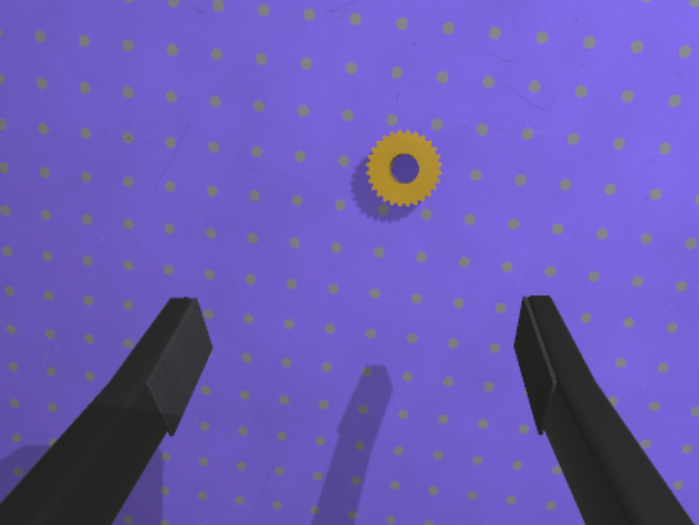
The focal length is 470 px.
Question: Tell me how far into the scene the gear seen at (386, 158) sits, measured from the camera. A rough figure will do.
Answer: I'd estimate 0.19 m.

Question: Tell me how far into the scene pixel (444, 253) sits, measured from the camera. A rough figure will do.
Answer: I'd estimate 0.21 m.

Question: Tell me how far into the scene pixel (496, 29) sits, measured from the camera. A rough figure will do.
Answer: I'd estimate 0.19 m.

Question: Tell me how far into the scene pixel (609, 118) sits, measured from the camera. A rough figure will do.
Answer: I'd estimate 0.19 m.

